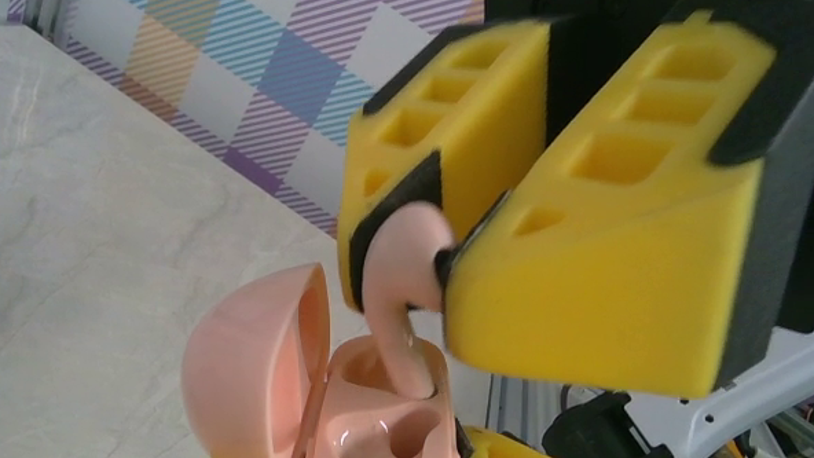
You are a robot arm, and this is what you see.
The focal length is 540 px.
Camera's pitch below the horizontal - 24°
